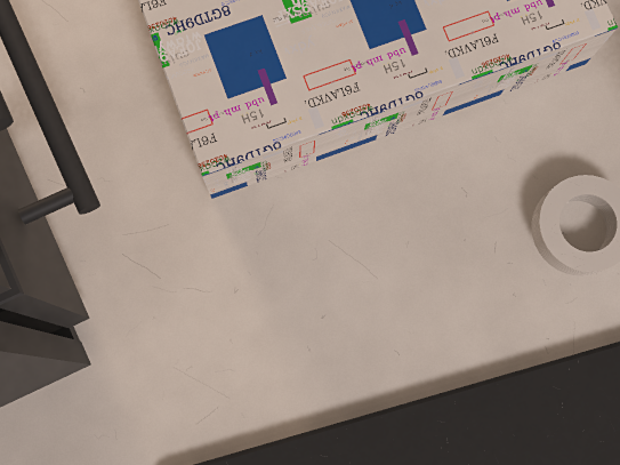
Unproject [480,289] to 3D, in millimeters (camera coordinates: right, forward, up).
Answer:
(95, 546, -32)

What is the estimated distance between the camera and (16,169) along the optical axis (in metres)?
0.512

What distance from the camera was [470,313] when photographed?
0.543 m

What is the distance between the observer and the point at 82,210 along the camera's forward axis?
1.528 ft

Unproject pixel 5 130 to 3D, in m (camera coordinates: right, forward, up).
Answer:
(-0.163, 0.532, 0.054)

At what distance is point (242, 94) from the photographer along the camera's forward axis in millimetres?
500

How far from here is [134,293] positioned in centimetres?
54.3

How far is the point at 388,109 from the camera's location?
50.0cm

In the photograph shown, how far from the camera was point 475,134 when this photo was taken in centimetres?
56.0

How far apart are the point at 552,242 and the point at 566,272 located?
0.078ft

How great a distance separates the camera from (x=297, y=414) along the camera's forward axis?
53.3cm

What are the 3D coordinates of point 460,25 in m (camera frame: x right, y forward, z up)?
(0.078, 0.507, 0.107)

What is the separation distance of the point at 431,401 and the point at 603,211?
0.476ft

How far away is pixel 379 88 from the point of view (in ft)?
1.644
